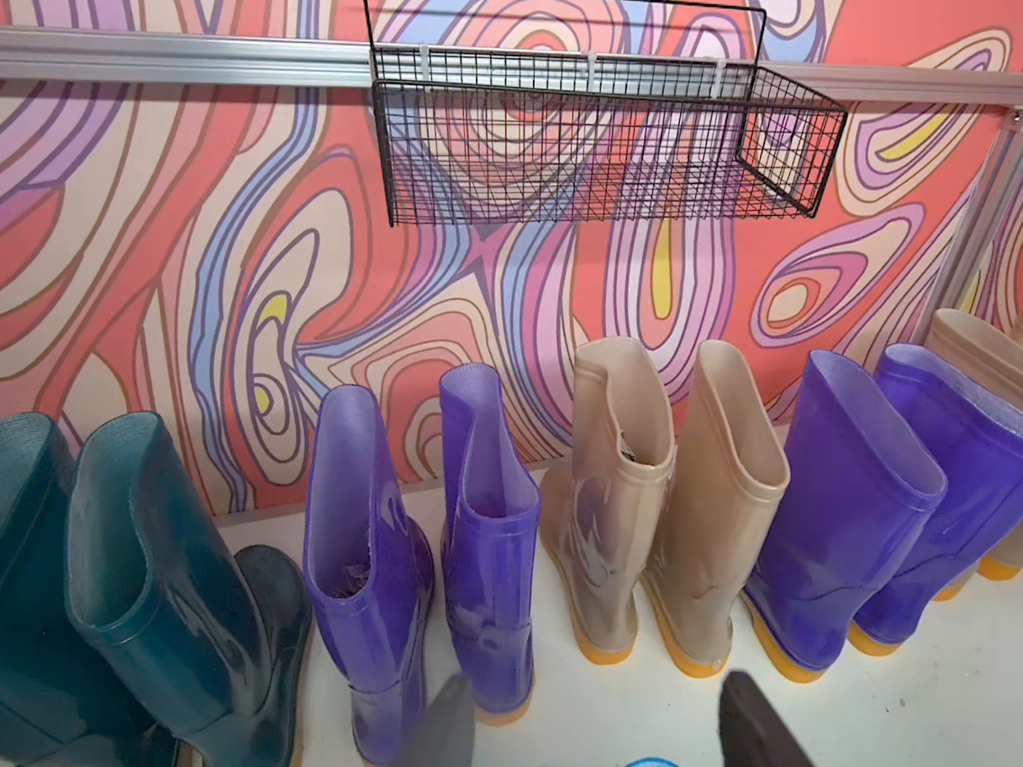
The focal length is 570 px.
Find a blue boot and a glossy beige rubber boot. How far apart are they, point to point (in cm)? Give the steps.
Blue boot: at (197, 621), depth: about 33.3 cm
Glossy beige rubber boot: at (607, 488), depth: about 41.3 cm
Gap across the image: about 25.1 cm
Depth gap = 41.3 - 33.3 = 8.0 cm
Distance = sqrt(gap across the image^2 + depth gap^2) = sqrt(25.1^2 + 8.0^2) = 26.3 cm
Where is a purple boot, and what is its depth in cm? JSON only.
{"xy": [865, 491], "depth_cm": 41.2}
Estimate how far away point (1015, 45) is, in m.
0.685
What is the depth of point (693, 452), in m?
0.465
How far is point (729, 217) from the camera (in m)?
0.680
